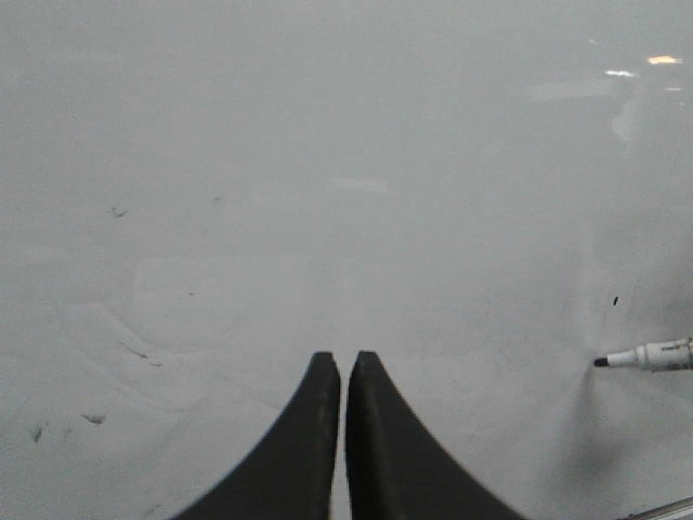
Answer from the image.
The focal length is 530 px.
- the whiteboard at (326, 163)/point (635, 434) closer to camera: The whiteboard at (326, 163).
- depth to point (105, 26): 16.1 centimetres.
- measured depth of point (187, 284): 19.0 centimetres.
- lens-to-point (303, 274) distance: 20.7 centimetres.
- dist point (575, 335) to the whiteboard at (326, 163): 16.9 centimetres.
